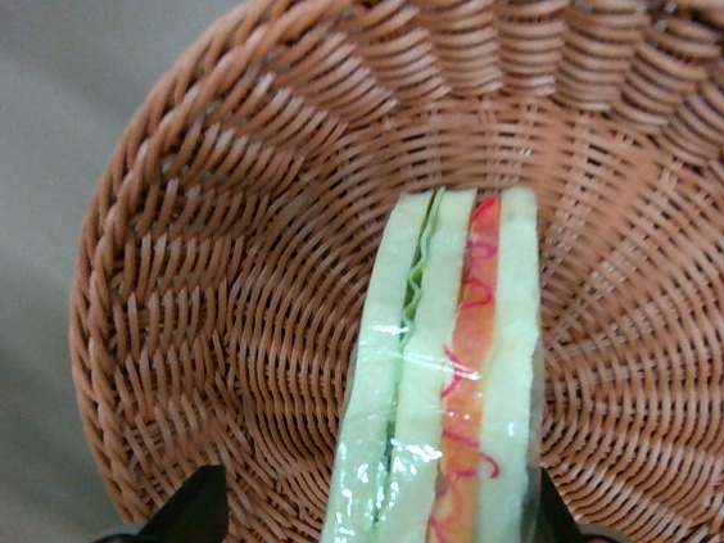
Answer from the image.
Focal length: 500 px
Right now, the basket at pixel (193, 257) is 4 inches from the gripper tips.
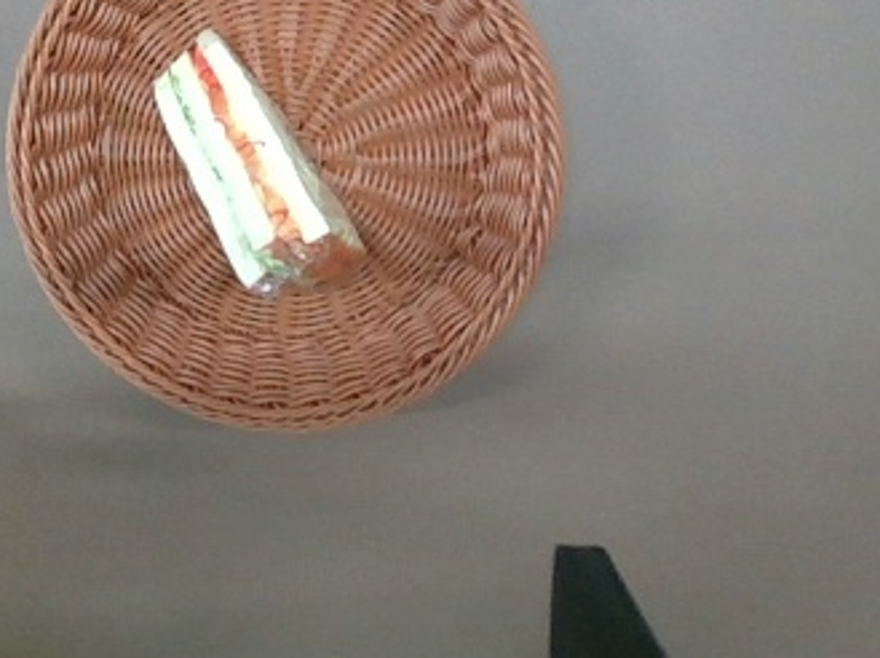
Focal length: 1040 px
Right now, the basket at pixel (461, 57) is 17 inches from the gripper tips.
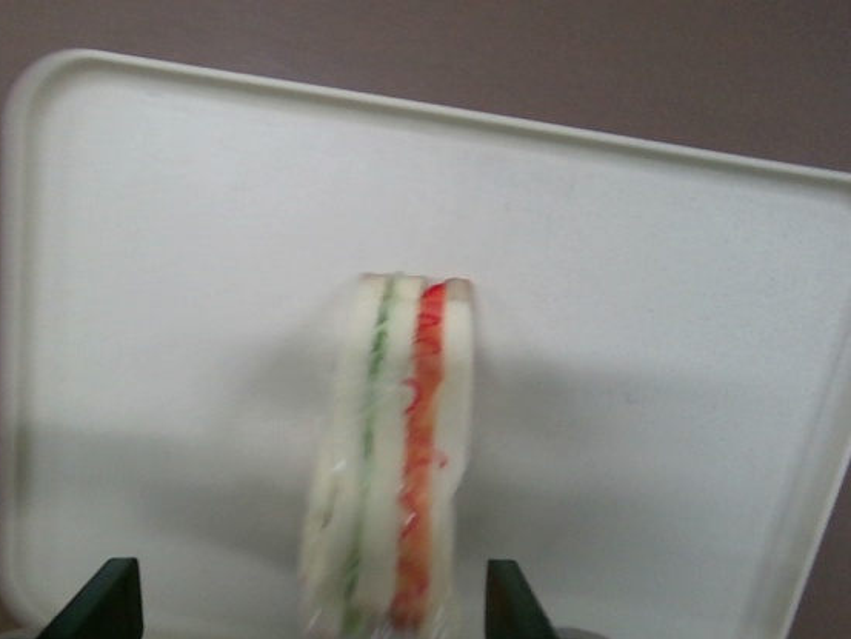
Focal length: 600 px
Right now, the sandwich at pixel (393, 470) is 3 inches from the gripper tips.
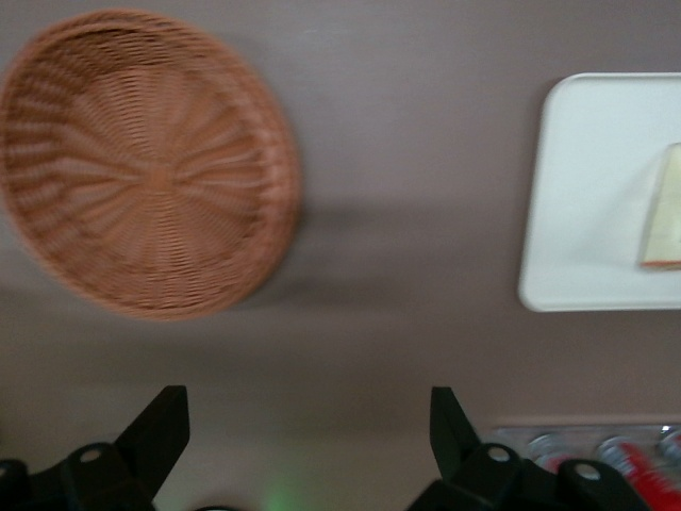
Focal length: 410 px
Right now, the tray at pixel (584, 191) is 17 inches from the gripper tips.
